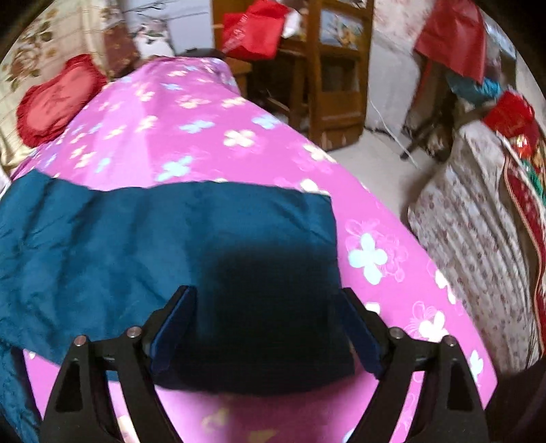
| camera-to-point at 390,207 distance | 0.803 meters |
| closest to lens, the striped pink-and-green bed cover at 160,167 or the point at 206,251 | not in frame |
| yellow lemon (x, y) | no yellow lemon visible |
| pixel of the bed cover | 204,129 |
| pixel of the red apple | red apple not found |
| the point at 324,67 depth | 0.680 meters |
